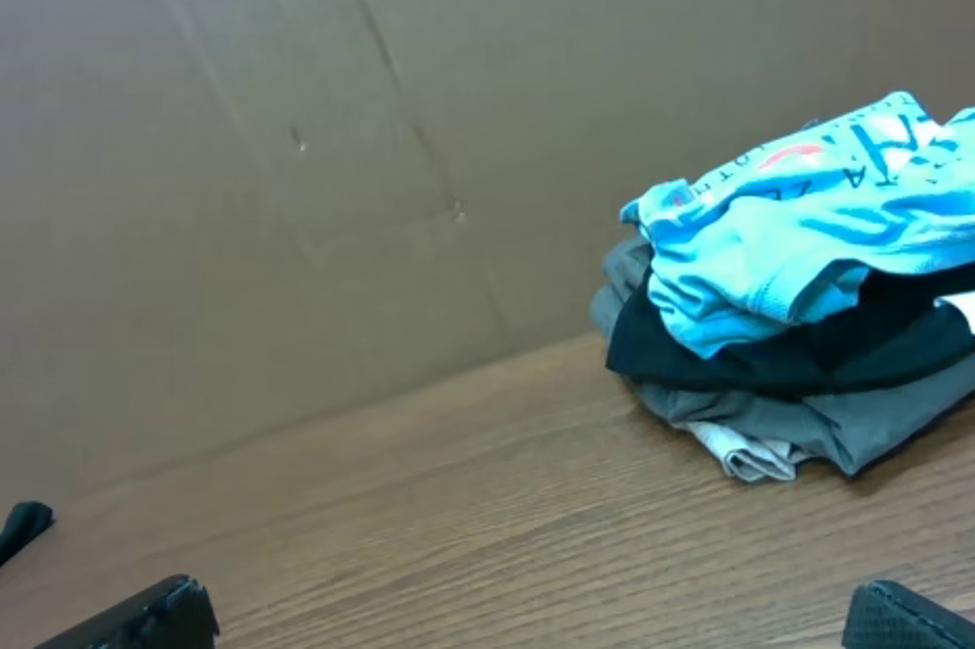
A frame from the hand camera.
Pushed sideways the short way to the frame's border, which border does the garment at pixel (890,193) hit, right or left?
Right.

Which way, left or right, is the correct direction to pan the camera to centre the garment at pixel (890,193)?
Right.

